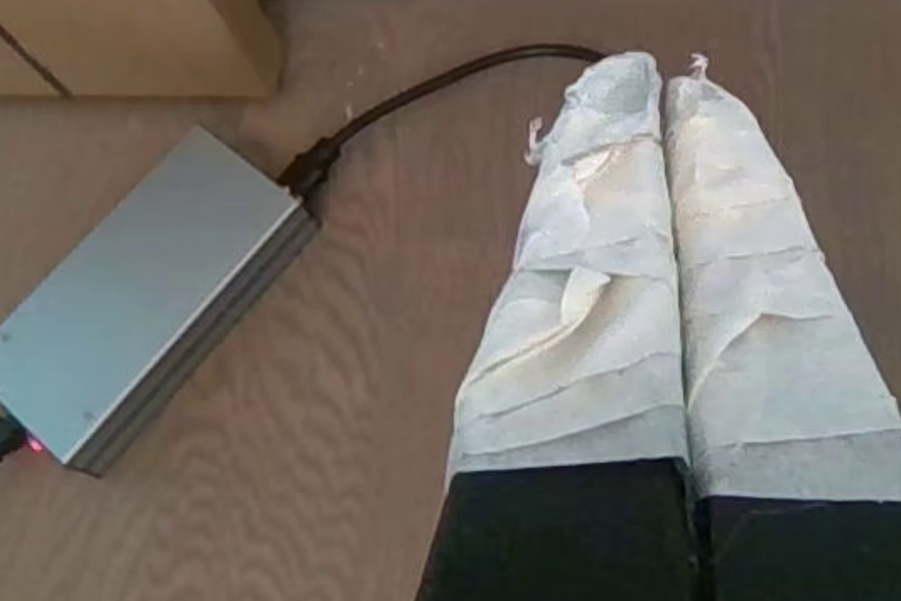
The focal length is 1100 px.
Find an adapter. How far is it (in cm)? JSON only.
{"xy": [91, 353], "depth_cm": 70.2}
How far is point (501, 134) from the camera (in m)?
0.81
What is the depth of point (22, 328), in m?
0.71
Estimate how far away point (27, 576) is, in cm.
70.5
